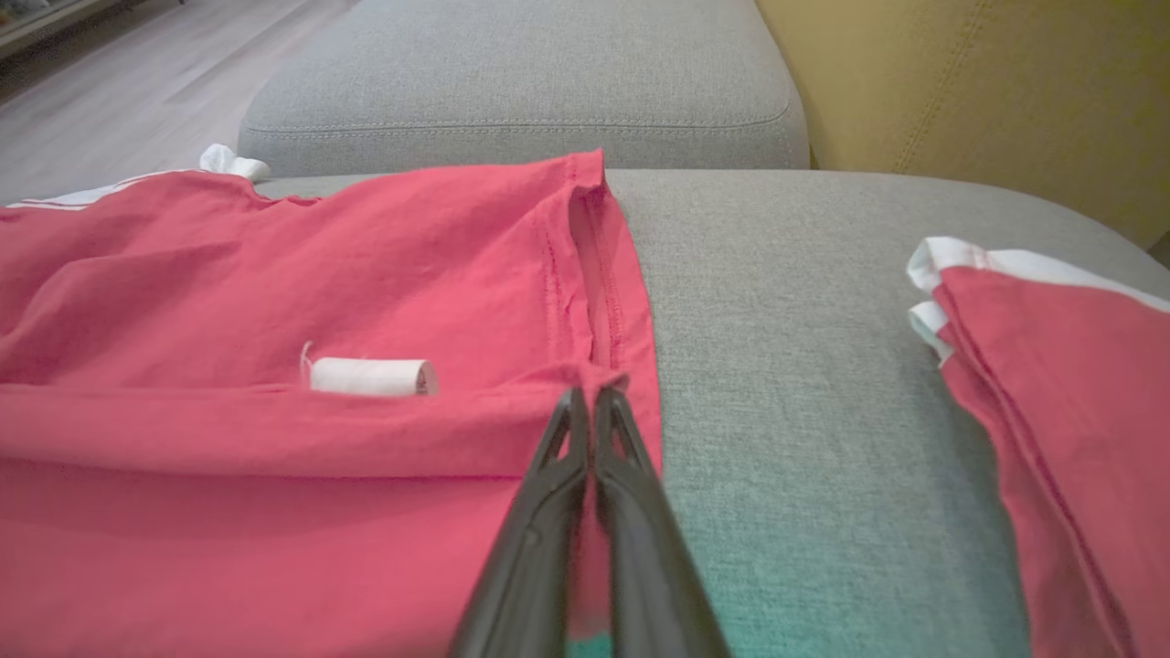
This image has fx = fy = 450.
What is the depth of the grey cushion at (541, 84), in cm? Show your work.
Actual size ≈ 49.5 cm
Opposite edges: (263, 89), (790, 80)
Size in the image = sqrt((790 - 263)^2 + (89 - 80)^2) = 527 px
Distance = focal length * actual size / size in the image = 450 * 49.5 / 527 = 42.3 cm
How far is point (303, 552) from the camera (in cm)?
11.3
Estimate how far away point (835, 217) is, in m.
0.222
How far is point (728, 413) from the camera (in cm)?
14.5
